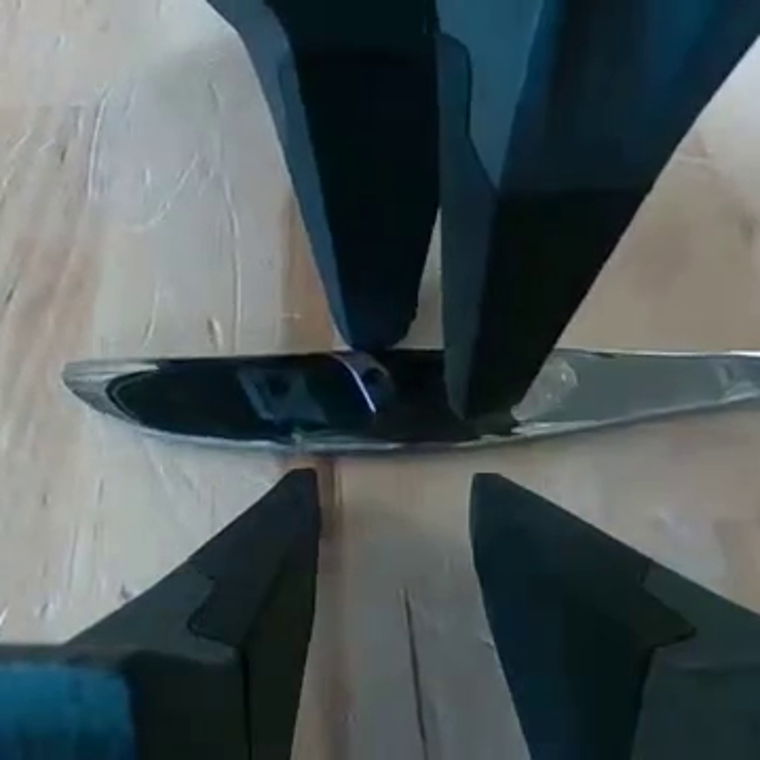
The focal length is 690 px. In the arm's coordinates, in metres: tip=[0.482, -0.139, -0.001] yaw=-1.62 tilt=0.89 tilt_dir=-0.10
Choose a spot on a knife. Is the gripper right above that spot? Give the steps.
Knife: at (412, 402)
Going straight down, the gripper lands at: (392, 509)
Gap right in the image ≈ 0.004 m
Gap up in the image ≈ 0.017 m
Image right, in the arm's axes = (cos(yaw), sin(yaw)) = (cos(-1.62), sin(-1.62)) = (-0.049, -0.999)
Image up, in the arm's axes = (-sin(yaw), cos(yaw)) = (0.999, -0.049)
Move = gap right * image right + gap up * image up = 0.004 * (-0.049, -0.999) + 0.017 * (0.999, -0.049) = (0.017, -0.005) m
Goal = tip + move = (0.482, -0.139) + (0.017, -0.005) = (0.499, -0.144) m
Distance to move = sqrt(0.017^2 + (-0.005)^2) = 0.018 m
Lined up (within 0.02 m)? 0.018 < 0.02, so yes
